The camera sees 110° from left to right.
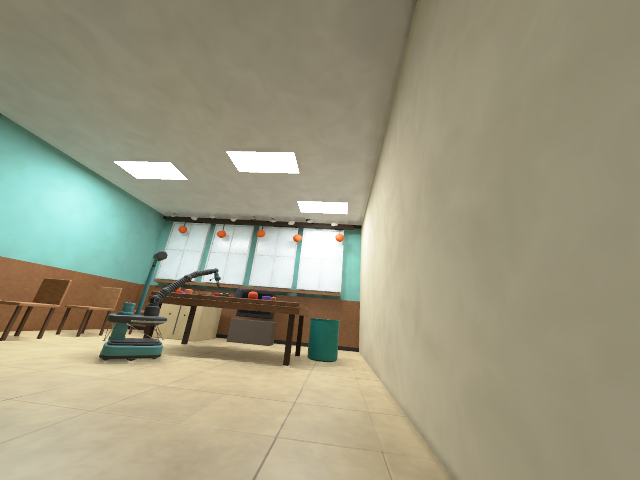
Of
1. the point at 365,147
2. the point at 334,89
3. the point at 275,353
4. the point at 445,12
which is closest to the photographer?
the point at 445,12

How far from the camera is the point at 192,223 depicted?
6.155 m

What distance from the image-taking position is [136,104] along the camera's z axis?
9.591 ft

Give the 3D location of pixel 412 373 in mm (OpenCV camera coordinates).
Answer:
(584, 843, 1424)

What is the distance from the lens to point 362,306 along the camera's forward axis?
15.049ft

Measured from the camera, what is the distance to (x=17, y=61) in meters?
2.517

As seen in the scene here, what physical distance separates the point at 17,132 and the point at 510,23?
5968 millimetres

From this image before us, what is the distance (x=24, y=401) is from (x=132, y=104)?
3.249 meters

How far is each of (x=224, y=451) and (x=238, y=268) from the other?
16.366ft

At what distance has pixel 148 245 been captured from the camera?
588.4 cm

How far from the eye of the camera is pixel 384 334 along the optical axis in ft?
7.622

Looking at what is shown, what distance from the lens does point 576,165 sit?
0.480 m

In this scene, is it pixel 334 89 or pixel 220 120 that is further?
pixel 220 120

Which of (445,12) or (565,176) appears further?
(445,12)

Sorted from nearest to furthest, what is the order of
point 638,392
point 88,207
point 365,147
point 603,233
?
point 638,392, point 603,233, point 365,147, point 88,207

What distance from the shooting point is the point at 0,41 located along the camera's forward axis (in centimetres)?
233.3

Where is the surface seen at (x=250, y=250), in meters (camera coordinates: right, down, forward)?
(-1.819, 0.275, 5.897)

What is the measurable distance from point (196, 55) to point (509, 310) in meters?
3.216

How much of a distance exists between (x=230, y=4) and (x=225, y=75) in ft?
2.170

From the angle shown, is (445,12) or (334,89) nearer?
(445,12)

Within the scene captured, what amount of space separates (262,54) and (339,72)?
2.583ft

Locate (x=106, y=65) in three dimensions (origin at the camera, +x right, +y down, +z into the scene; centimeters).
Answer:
(-234.5, -191.7, 247.6)

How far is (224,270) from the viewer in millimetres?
5638
